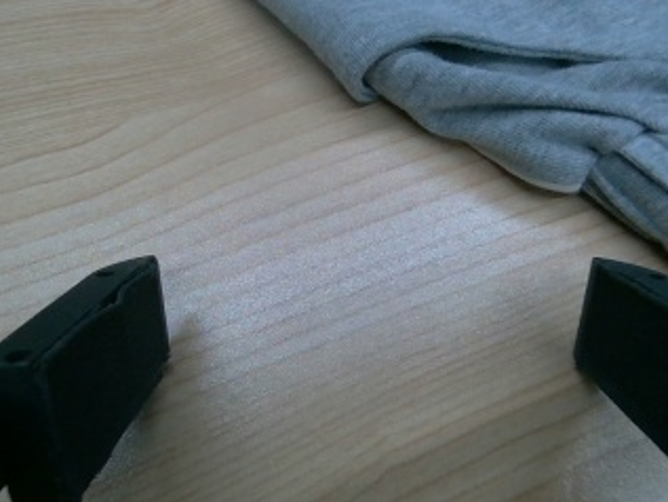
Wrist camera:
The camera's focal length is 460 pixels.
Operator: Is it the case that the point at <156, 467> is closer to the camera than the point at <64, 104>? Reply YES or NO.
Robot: YES
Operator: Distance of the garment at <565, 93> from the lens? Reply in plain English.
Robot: The camera is 10.8 cm from the garment at <565, 93>.
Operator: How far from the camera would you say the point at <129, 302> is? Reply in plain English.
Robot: Somewhere near 7.3 cm.
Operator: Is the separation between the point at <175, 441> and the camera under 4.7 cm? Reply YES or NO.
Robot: NO
